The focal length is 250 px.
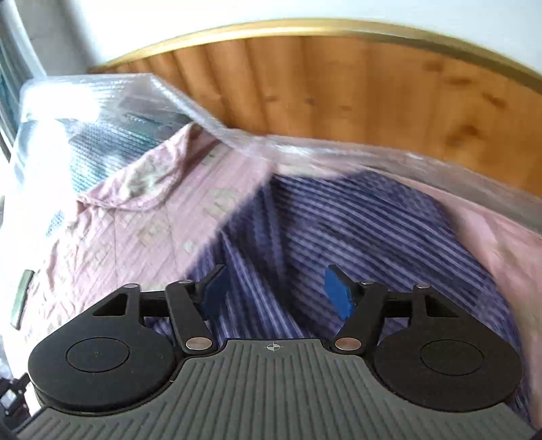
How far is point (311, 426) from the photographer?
3.7 cm

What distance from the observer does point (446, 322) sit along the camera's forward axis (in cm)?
6.3

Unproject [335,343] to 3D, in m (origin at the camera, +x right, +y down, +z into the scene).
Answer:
(0.016, 0.030, 0.062)

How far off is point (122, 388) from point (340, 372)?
51 millimetres

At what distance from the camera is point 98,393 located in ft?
0.122

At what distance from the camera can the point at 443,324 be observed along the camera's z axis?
63mm

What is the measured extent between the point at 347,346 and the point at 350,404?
0.065 ft

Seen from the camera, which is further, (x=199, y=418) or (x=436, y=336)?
(x=436, y=336)

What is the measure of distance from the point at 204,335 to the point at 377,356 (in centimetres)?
4.7

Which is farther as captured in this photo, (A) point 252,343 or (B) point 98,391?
(A) point 252,343

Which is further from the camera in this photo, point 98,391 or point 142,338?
point 142,338

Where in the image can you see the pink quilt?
(112, 230)

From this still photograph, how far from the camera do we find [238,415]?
0.040 m

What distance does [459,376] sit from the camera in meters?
0.042

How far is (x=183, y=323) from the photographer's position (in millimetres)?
70

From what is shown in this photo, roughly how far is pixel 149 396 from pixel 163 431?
1.1 centimetres

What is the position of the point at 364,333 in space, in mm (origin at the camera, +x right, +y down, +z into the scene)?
(25, 30, 65)

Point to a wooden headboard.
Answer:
(356,91)

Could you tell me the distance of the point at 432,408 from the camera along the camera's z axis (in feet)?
0.118
